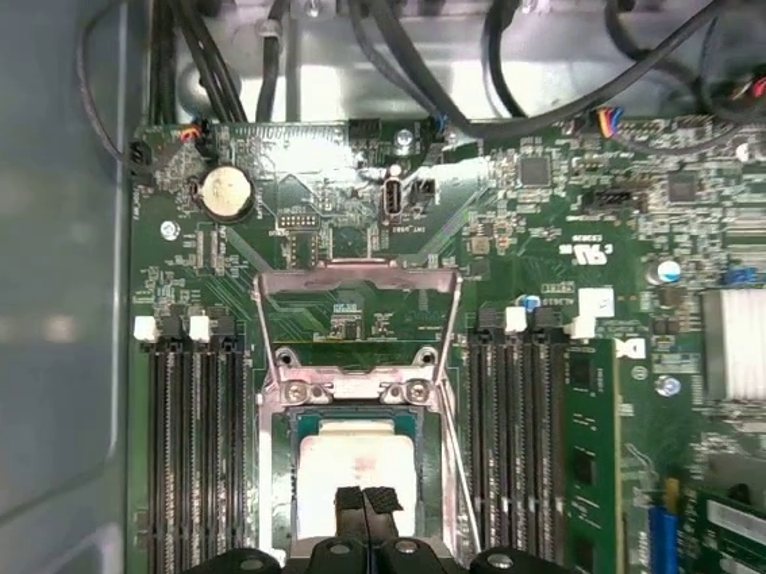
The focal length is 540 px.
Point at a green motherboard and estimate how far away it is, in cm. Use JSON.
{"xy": [512, 287], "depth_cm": 21.1}
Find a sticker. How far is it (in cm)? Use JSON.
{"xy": [596, 300], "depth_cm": 20.9}
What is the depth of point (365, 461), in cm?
20.0
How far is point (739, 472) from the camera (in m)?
0.168
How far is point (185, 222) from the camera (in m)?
0.216
